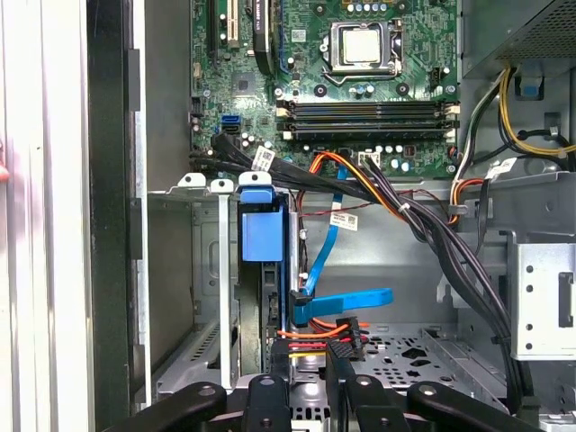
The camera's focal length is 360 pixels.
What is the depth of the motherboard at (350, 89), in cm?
33.3
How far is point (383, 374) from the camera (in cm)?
26.2
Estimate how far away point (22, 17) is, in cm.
35.7
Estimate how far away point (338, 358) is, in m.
0.14
